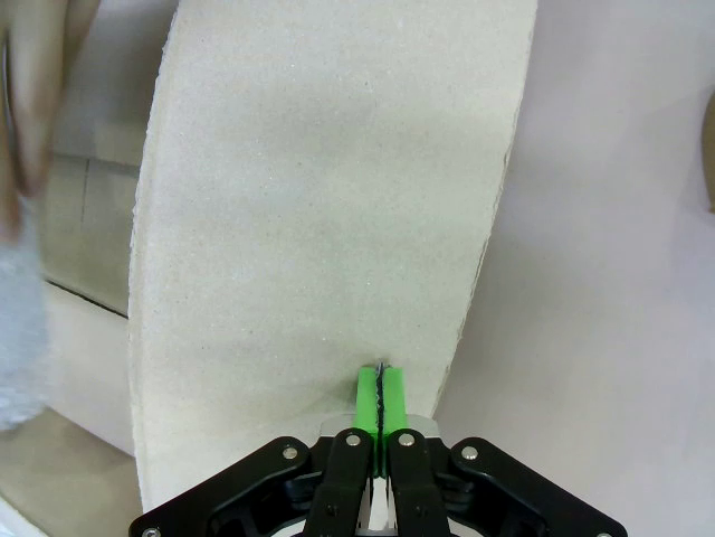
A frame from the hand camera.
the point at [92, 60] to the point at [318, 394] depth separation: 52mm
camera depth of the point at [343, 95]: 116mm
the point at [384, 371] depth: 138mm
